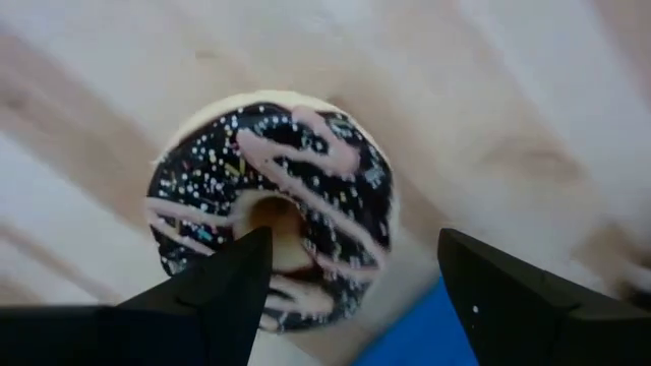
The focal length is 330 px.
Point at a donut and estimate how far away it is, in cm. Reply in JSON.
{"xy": [272, 162], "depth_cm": 9.5}
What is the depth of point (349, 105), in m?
0.150
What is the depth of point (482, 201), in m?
0.172
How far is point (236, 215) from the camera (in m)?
0.103
